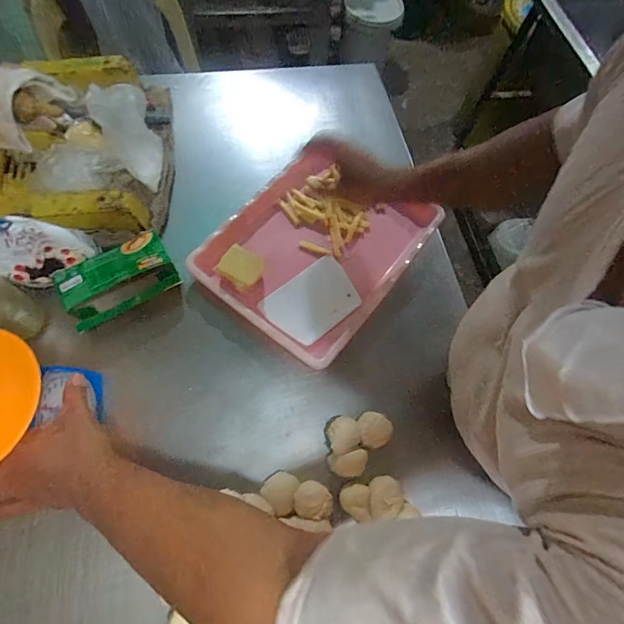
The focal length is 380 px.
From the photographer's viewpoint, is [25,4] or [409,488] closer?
[409,488]

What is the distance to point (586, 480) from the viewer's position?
16.9 centimetres

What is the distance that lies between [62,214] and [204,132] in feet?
1.468

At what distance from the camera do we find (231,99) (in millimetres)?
839

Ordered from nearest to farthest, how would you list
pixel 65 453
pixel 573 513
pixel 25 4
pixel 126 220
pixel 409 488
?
pixel 573 513, pixel 65 453, pixel 409 488, pixel 126 220, pixel 25 4

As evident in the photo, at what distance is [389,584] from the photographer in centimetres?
19.5

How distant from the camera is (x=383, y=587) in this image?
0.195 meters

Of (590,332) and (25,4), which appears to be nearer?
(590,332)

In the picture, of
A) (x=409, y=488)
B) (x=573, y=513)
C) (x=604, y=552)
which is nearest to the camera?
(x=604, y=552)

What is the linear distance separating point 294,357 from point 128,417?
0.794ft

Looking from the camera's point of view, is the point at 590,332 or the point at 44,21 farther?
the point at 44,21

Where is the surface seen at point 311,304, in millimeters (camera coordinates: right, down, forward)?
(-1, -12, 604)

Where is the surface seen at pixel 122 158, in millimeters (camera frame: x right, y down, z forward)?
(-321, -259, 635)

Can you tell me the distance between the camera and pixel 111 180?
0.623 m

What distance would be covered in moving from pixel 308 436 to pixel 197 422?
6.12 inches

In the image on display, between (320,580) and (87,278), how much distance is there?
0.504 metres

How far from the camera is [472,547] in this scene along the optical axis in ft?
0.616

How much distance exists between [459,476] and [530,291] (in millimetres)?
316

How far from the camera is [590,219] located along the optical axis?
9.61 inches

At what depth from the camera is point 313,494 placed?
491mm

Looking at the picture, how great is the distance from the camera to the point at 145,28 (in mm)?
1150

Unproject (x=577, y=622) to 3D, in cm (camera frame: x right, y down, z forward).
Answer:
(9.1, 10.7, 13.2)

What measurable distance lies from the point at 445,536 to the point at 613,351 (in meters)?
0.125
